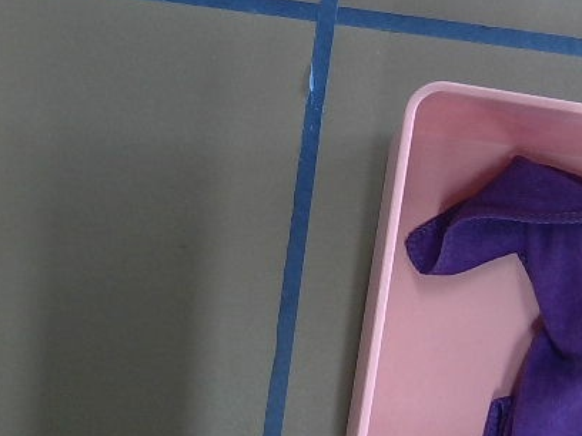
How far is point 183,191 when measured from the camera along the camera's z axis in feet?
1.198

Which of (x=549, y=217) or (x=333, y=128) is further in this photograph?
(x=333, y=128)

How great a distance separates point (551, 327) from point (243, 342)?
16.6cm

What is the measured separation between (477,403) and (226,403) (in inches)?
5.47

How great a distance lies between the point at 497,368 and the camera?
36.6 cm

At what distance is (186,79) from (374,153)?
11.2cm

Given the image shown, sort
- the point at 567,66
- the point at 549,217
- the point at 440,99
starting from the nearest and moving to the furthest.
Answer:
the point at 440,99 → the point at 549,217 → the point at 567,66

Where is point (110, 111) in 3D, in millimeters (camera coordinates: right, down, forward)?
(-99, -58, 363)

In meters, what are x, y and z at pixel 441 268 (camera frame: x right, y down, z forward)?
(0.079, 0.026, 0.343)

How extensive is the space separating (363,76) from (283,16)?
55 millimetres

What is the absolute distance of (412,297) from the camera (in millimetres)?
363

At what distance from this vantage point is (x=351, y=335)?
1.210 ft

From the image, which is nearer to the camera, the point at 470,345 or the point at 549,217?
the point at 549,217

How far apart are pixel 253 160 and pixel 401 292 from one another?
0.359ft

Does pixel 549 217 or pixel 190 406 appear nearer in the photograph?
pixel 549 217

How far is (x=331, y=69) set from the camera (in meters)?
0.361

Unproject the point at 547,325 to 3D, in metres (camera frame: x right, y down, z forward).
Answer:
(0.136, 0.057, 0.350)

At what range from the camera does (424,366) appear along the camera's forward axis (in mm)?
365

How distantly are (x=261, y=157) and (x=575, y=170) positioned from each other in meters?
0.172

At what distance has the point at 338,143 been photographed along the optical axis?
36.3 centimetres

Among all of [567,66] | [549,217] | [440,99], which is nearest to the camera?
[440,99]

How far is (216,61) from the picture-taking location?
36.1 cm

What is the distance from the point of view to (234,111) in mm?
363
